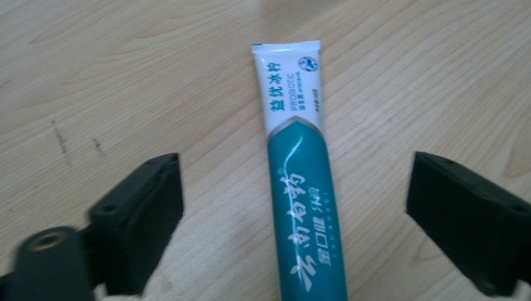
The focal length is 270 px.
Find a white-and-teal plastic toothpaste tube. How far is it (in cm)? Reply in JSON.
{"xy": [304, 210], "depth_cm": 13.2}
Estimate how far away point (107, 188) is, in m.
0.167
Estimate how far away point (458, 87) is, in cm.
17.1
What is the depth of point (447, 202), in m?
0.077
